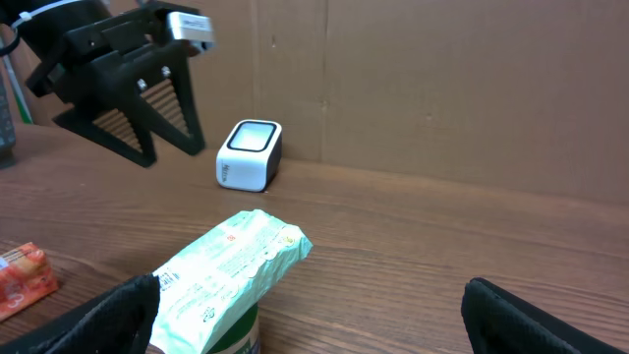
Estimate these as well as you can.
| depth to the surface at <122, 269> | 0.358 meters |
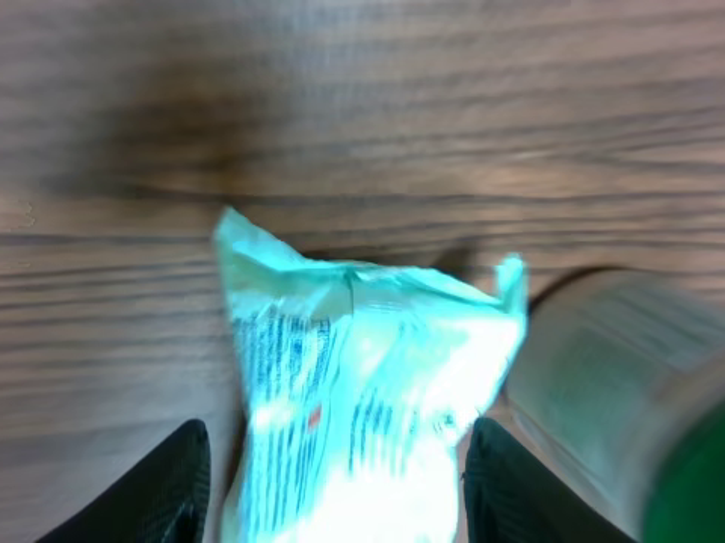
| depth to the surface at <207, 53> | 0.111 meters |
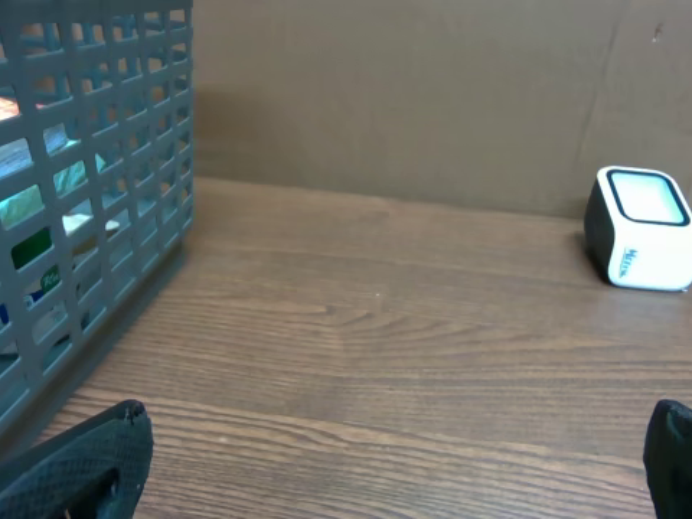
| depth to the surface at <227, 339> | 0.369 meters |
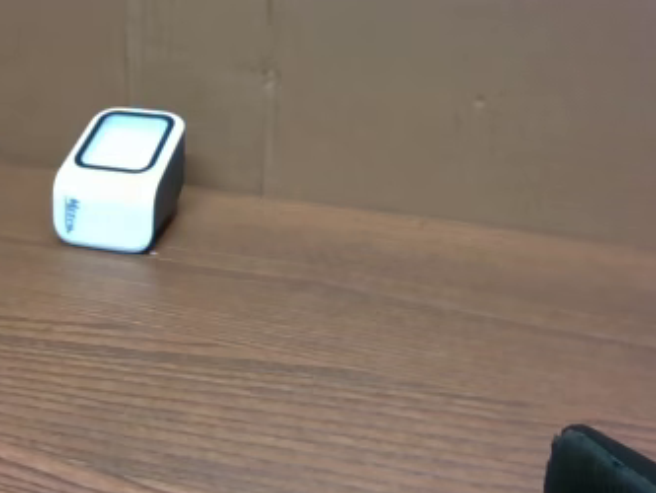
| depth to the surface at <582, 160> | 0.583 meters |
